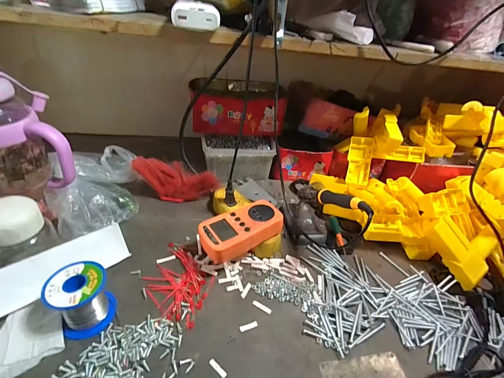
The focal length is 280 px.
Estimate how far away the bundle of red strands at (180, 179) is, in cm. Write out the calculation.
Opposite edges: (134, 170), (220, 182)
Real size ≈ 17.2 cm
Size in pixels = sqrt((220 - 134)^2 + (182 - 170)^2) = 87 px
Distance from the camera = focal length * real size / size in pixels = 280 * 17.2 / 87 = 55.4 cm
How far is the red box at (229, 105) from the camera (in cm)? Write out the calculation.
Opposite edges: (190, 96), (287, 101)
Real size ≈ 23.1 cm
Size in pixels = sqrt((287 - 190)^2 + (101 - 96)^2) = 97 px
Distance from the camera = focal length * real size / size in pixels = 280 * 23.1 / 97 = 66.7 cm
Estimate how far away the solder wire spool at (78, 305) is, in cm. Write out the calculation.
Opposite edges: (66, 265), (92, 336)
Real size ≈ 9.1 cm
Size in pixels = sqrt((92 - 66)^2 + (336 - 265)^2) = 76 px
Distance from the camera = focal length * real size / size in pixels = 280 * 9.1 / 76 = 33.5 cm
